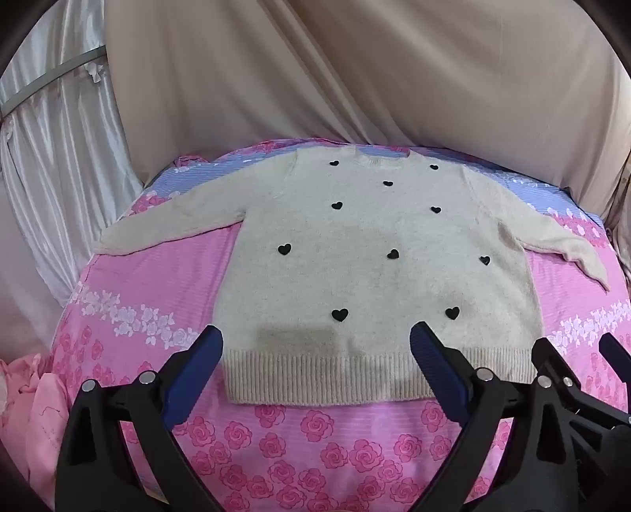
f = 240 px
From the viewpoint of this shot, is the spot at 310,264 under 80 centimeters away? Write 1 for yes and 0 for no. 1
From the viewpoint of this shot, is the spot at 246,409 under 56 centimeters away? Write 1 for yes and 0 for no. 1
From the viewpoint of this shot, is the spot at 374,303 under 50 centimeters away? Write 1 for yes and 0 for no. 1
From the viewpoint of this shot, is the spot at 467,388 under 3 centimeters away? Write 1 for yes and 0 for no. 0
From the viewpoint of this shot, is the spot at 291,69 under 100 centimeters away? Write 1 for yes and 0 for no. 1
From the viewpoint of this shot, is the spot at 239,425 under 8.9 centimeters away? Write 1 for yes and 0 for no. 0
